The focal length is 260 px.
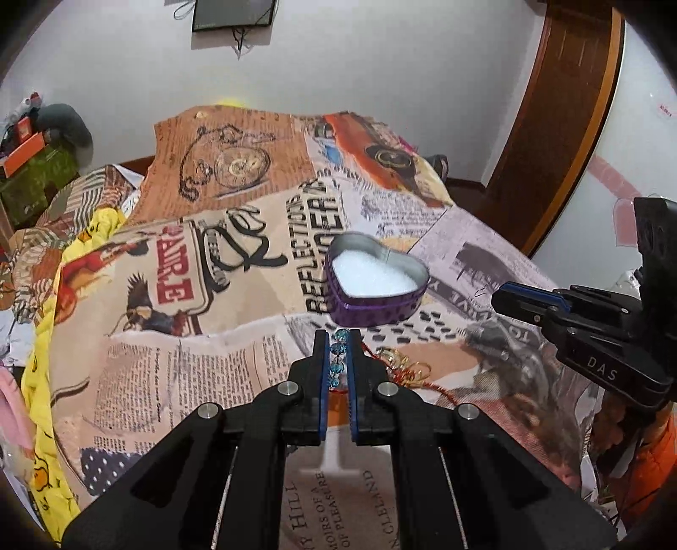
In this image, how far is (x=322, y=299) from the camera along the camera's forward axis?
0.23 metres

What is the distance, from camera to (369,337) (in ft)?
0.69

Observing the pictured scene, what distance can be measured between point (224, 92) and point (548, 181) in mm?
2147

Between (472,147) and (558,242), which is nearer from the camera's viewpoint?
(558,242)

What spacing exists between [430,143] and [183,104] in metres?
1.63

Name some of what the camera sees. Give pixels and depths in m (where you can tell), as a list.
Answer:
- purple heart-shaped tin [377, 282]: 0.236 m
- blue bead strand [339, 360]

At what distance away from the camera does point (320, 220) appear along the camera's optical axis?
325mm

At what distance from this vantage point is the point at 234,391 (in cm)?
16.5

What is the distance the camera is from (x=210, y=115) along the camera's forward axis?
1.706 ft

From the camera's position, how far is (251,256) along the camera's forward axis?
0.869ft

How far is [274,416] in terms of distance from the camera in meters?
0.07

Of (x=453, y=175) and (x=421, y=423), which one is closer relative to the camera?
(x=421, y=423)

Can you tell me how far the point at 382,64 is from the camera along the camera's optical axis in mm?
1127

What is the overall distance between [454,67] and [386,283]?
1795mm

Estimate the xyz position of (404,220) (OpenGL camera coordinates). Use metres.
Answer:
(0.094, 0.075, -0.361)

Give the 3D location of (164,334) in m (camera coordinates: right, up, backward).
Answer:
(-0.150, -0.053, -0.183)

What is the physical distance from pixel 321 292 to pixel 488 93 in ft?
6.83

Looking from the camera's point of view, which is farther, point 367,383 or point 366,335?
point 366,335
